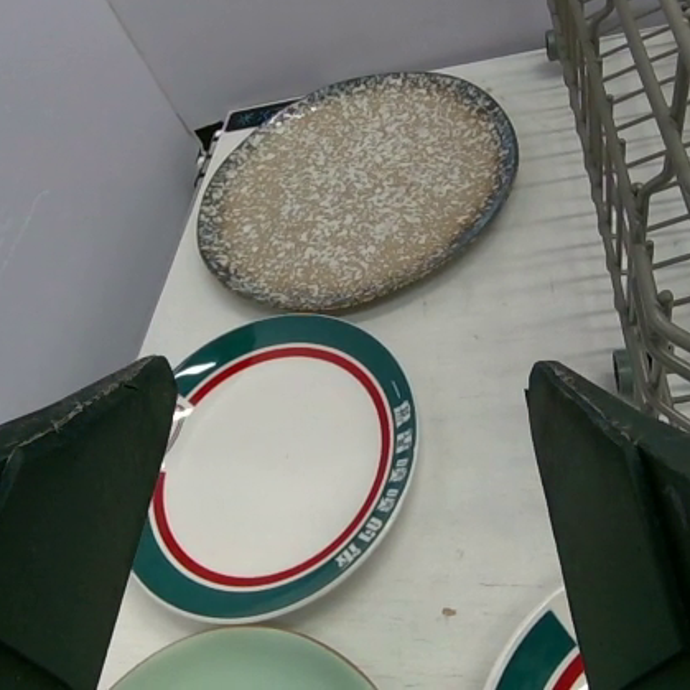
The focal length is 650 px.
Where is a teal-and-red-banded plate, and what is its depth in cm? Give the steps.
Position in the image: (290, 460)
Edge pixels: (251, 621), (316, 317)
Apparent size = √((316 - 251)² + (621 - 317)²) = 311 px
Actual size ≈ 19.2 cm
Depth = focal length × actual size / apparent size = 650 × 19.2 / 311 = 40.1 cm
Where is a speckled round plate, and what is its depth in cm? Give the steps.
Position in the image: (381, 172)
Edge pixels: (209, 270), (502, 112)
Apparent size = √((502 - 209)² + (270 - 112)²) = 333 px
Actual size ≈ 27.0 cm
Depth = focal length × actual size / apparent size = 650 × 27.0 / 333 = 52.7 cm
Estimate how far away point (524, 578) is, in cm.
32.5
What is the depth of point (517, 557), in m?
0.332
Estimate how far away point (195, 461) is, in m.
0.416
